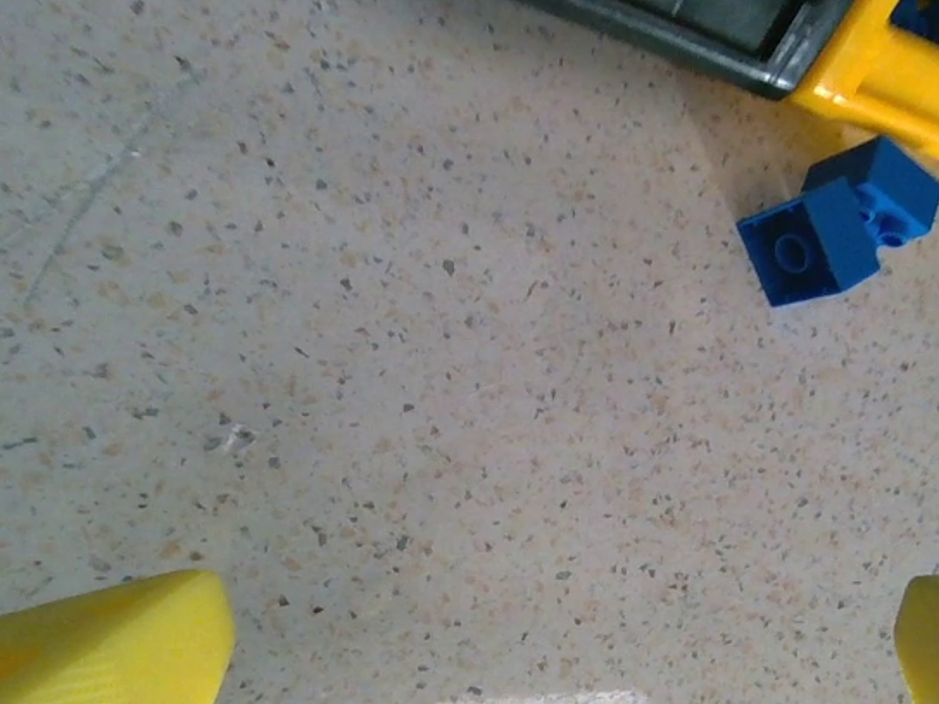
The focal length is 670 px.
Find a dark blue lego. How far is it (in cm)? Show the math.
Position in the image: (869, 199)
Edges: (762, 281), (917, 165)
Size in the image = √((917 − 762)² + (281 − 165)²) = 194 px
Real size ≈ 6.1 cm
Depth = focal length × real size / size in the image = 670 × 6.1 / 194 = 21.1 cm
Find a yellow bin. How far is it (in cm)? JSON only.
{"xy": [881, 78], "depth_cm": 19.9}
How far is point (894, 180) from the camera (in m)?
0.213
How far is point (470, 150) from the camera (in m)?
0.190
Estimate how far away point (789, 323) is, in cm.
23.2
